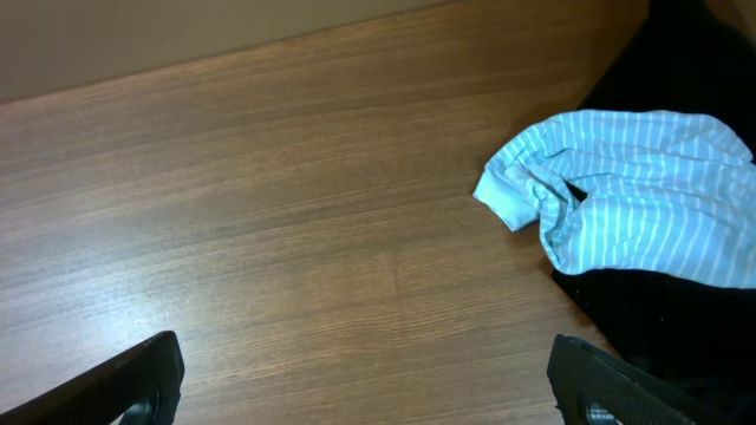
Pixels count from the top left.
(1) How far does the arm still need to advance before the fingertips are even with the cloth seen at (659, 165), in millimetres?
Solution: 254 millimeters
(2) Operator check: the cloth seen at (659, 165) left or right of TCP?
Solution: right
